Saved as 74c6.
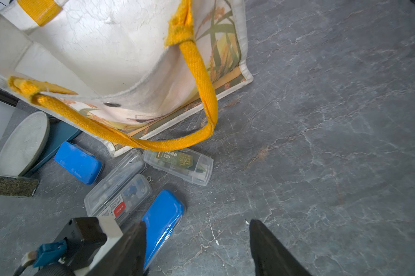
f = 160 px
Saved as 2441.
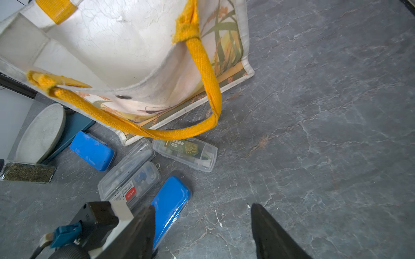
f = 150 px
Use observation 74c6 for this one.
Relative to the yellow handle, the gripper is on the right.
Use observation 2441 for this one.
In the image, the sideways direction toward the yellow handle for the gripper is left.
